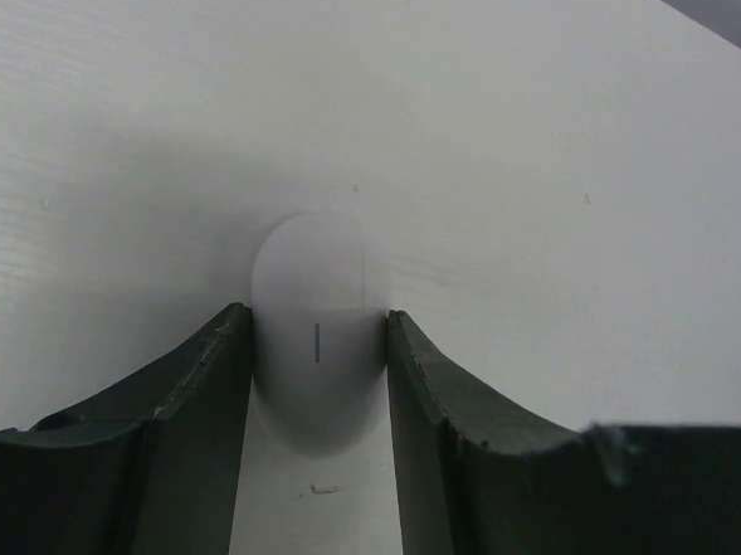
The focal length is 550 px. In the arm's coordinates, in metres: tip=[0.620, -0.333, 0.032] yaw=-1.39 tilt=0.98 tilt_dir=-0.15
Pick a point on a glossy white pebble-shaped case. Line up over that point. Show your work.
Glossy white pebble-shaped case: pixel (318, 310)
Going straight down, the gripper lands at: (318, 321)
Gap right in the image ≈ -0.004 m
Gap up in the image ≈ 0.004 m
Image right, in the arm's axes = (cos(yaw), sin(yaw)) = (cos(-1.39), sin(-1.39)) = (0.180, -0.984)
Image up, in the arm's axes = (-sin(yaw), cos(yaw)) = (0.984, 0.180)
Move = gap right × image right + gap up × image up = -0.004 × (0.180, -0.984) + 0.004 × (0.984, 0.180) = (0.003, 0.005) m
Goal = tip + move = (0.620, -0.333) + (0.003, 0.005) = (0.623, -0.328) m
Distance to move = √(0.003² + 0.005²) = 0.006 m
Lined up already (within 0.02 m)? 0.006 < 0.02, so yes
